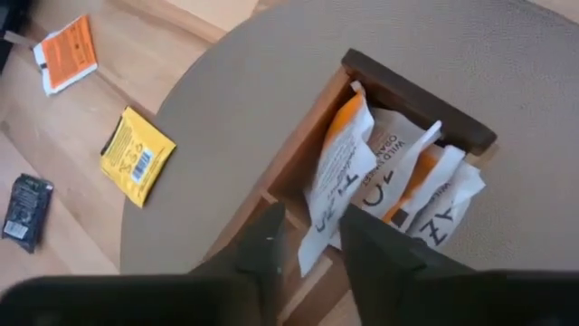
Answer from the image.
Of point [209, 71] and the sachets at [380, 196], is the latter farther from the camera?
=> Nope.
What's the camera's distance to point [367, 123], in m?
=> Around 0.113 metres.
Which sits closer to the camera, point [430, 189] or point [525, 92], in this frame?
=> Point [430, 189].
